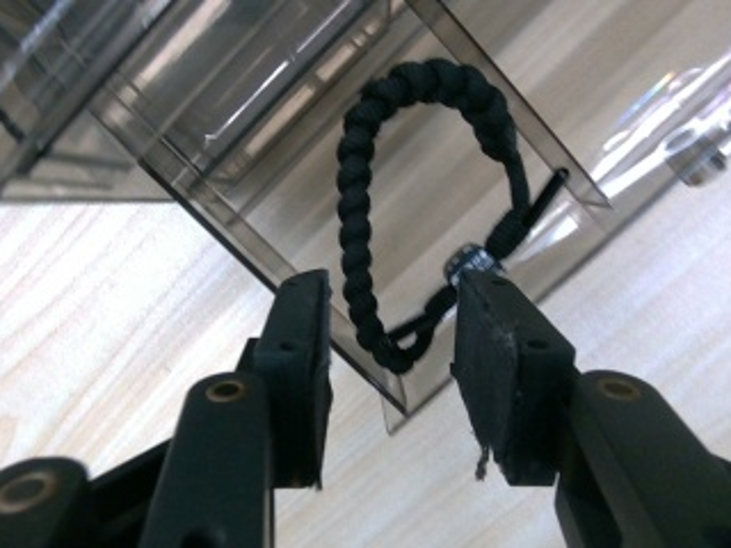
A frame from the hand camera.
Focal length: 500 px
Farther one, pixel column 282, row 332 or pixel column 622, row 129? Answer: Pixel column 622, row 129
Give the 3D distance separating pixel column 620, row 277 and pixel column 503, row 526. I need it in centimeters. Round it. Don't use digits. Answer: Ten centimetres
What is the depth value of pixel column 718, row 311? I need it in centimeters. Round it. Don't use digits. Answer: Eighteen centimetres
In the actual world, pixel column 151, row 327 is how far from pixel column 282, row 332? I need it in centimeters. Round it. Don't use digits. Answer: Twelve centimetres
What's the camera's distance to pixel column 355, row 439? I need it in centimeters. Round it. Don't use digits. Answer: Nineteen centimetres
